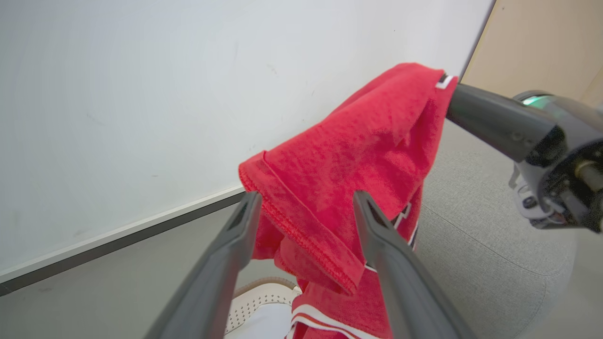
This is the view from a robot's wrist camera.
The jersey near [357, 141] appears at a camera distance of 12cm.
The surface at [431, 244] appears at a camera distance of 39cm.
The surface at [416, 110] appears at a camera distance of 12cm.
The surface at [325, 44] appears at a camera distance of 70cm.
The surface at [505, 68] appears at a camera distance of 118cm.
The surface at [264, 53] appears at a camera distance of 60cm.
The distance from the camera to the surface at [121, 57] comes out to 43cm.
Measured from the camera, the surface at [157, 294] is 55cm away.
